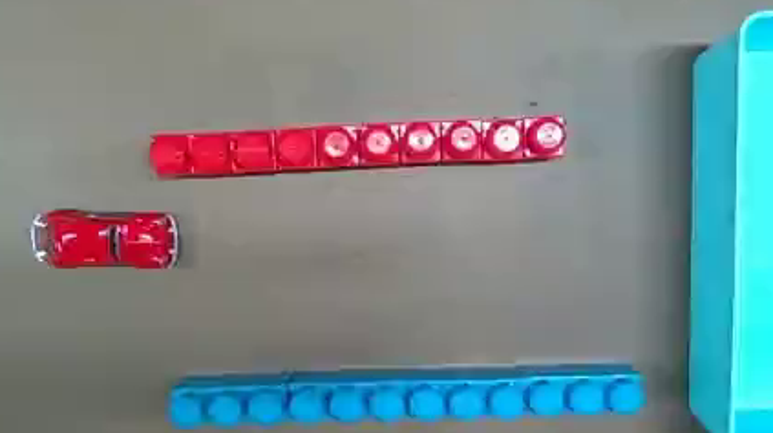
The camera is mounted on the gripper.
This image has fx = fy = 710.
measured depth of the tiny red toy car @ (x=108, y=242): 54.9 centimetres
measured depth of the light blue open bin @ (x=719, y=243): 54.1 centimetres
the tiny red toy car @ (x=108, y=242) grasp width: 4.2 centimetres
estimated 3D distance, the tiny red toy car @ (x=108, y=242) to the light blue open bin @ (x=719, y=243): 47.2 centimetres
